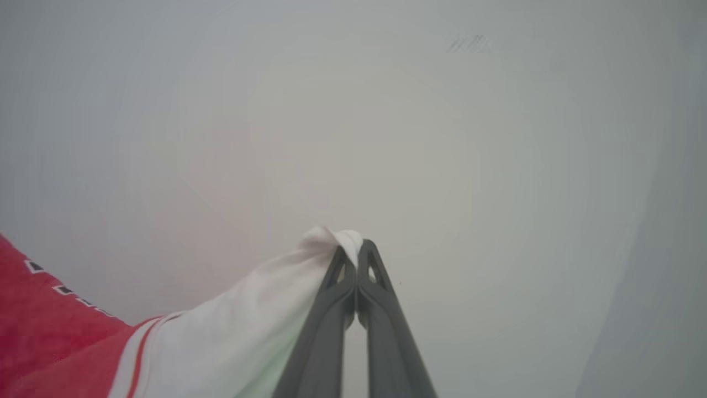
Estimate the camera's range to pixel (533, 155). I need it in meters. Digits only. 0.30
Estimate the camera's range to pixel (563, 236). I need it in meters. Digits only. 0.30
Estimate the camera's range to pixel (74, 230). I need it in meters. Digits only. 0.31
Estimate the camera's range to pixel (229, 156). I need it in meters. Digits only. 0.31
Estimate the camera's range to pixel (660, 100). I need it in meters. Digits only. 0.30
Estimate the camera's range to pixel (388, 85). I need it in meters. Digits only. 0.31
